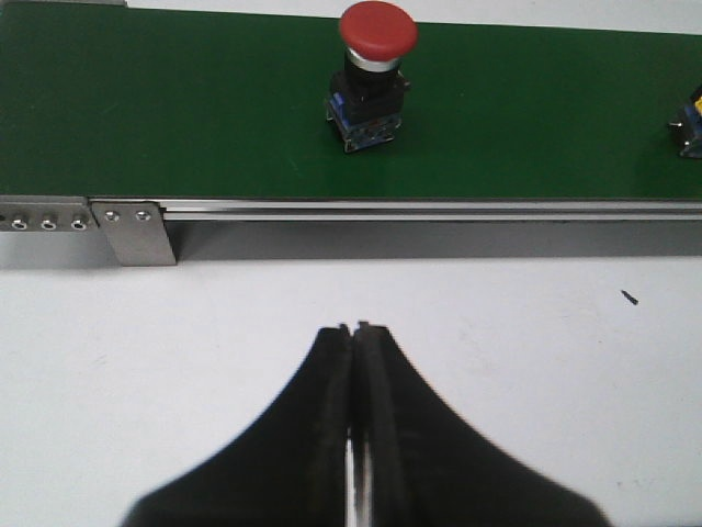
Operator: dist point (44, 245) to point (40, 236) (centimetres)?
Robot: 0.7cm
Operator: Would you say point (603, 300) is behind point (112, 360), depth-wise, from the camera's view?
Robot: yes
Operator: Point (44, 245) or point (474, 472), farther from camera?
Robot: point (44, 245)
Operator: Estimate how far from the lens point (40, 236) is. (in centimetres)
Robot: 34.0cm
